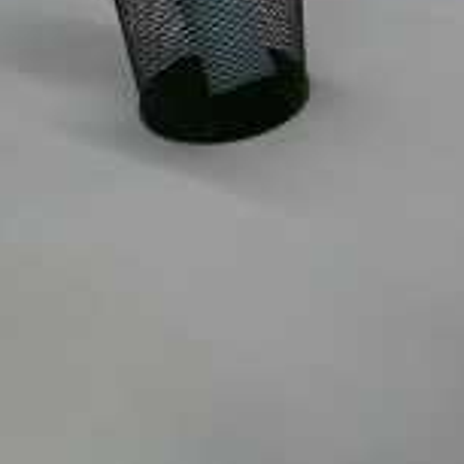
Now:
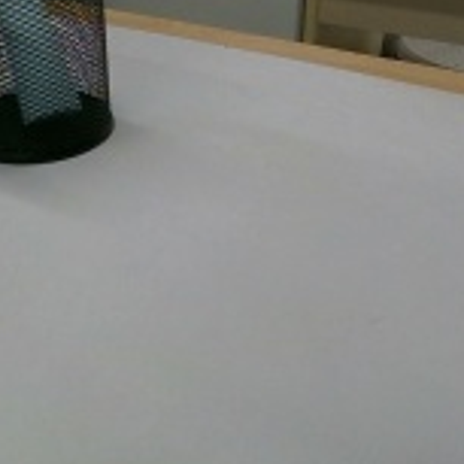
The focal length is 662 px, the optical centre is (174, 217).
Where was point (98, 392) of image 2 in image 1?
[352, 447]
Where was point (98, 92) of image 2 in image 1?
[293, 53]
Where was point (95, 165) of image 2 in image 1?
[291, 138]
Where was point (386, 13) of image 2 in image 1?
out of view
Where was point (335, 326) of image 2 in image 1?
out of view
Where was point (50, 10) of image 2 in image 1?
out of view
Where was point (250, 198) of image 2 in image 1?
out of view
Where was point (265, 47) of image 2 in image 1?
out of view
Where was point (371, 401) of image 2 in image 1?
out of view
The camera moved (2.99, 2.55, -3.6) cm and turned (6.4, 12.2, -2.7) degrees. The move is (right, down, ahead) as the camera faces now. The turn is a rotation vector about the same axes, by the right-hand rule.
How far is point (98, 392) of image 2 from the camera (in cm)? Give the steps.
In image 1: (352, 447)
Lens distortion: small
Without the rotation = (352, 447) rotated by (-6.4, -12.2, 2.7) degrees = (199, 530)
Shift in y = 530 − 392 = 138 px
Pixels from centre = 530 − 217 = 313 px
Depth = (focal length × move down − pixels from centre × move ahead) / shift = (662 × 2.55 − 313 × (-3.6)) / 138 = (1688.1 − (-1126.8)) / 138 = 2814.9 / 138 = 20.4 cm
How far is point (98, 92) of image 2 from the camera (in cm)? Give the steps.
In image 1: (293, 53)
Lens distortion: small
Without the rotation = (293, 53) rotated by (-6.4, -12.2, 2.7) degrees = (155, 134)
Shift in x = 155 − 98 = 57 px
Pixels from centre = 155 − 174 = -19 px
Depth = (focal length × move right − pixels from centre × move ahead) / shift = (662 × 2.99 − (-19) × (-3.6)) / 57 = (1979.38 − 68.4) / 57 = 1910.98 / 57 = 33.5 cm
